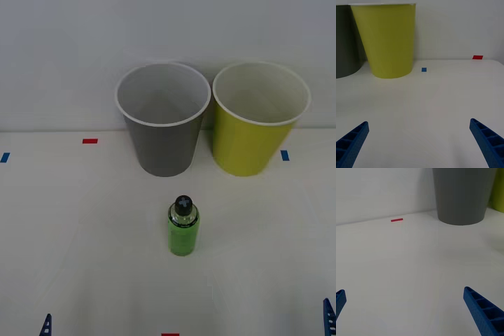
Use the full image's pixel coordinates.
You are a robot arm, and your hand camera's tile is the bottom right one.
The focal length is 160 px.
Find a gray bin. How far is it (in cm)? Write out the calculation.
Pixel: (465, 182)
Edge pixels: (434, 186), (494, 179)
Size in pixels = sqrt((494 - 434)^2 + (186 - 179)^2) = 60 px
Real size: about 17.1 cm
Depth = focal length * real size / size in pixels = 160 * 17.1 / 60 = 45.6 cm
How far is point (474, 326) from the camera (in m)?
0.22
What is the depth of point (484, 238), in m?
0.43
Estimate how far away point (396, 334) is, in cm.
22.3
